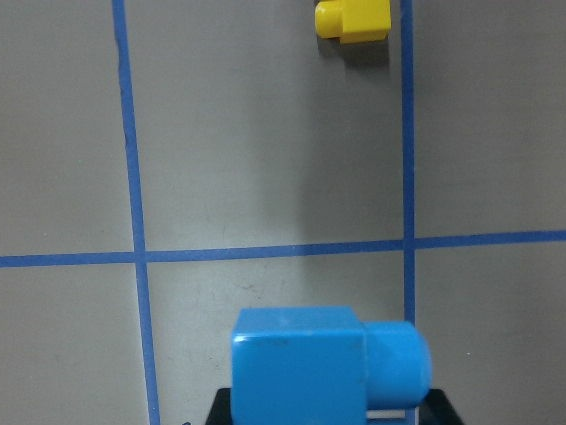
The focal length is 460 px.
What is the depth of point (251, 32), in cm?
38.9
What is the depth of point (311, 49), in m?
0.39
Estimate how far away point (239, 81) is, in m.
0.40
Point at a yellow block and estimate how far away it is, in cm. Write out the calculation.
Location: (350, 20)
Endpoints: (315, 21), (390, 21)
Size in the image = 390 - 315 = 75 px
True size: about 5.9 cm
Depth = focal length * true size / size in the image = 460 * 5.9 / 75 = 36.2 cm
